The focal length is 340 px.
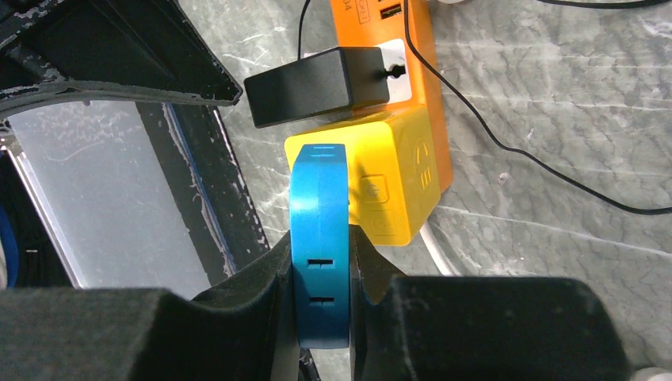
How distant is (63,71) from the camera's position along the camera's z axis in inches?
5.39

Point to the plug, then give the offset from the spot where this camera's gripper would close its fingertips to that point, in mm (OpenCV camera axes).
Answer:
[364, 171], offset (16, -27, 8)

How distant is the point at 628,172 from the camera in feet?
0.60

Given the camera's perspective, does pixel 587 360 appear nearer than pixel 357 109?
Yes

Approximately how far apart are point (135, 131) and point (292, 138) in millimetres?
312

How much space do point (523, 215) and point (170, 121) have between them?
33.5 cm

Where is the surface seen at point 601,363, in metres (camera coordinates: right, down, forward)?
(0.022, 0.015, 0.029)

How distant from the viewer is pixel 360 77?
17.6 cm

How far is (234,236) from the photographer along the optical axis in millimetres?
365

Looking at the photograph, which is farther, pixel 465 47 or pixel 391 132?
pixel 465 47

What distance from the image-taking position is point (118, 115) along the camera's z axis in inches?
15.92

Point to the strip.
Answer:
[380,33]

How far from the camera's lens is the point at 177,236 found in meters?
0.41

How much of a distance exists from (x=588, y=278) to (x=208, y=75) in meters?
0.25

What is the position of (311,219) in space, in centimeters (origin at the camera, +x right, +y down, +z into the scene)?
(-0.9, 0.8, 9.4)

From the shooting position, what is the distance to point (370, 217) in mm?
163

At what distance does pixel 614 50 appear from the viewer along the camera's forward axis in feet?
0.56

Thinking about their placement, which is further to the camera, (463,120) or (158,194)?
(158,194)

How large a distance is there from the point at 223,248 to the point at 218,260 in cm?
2.2
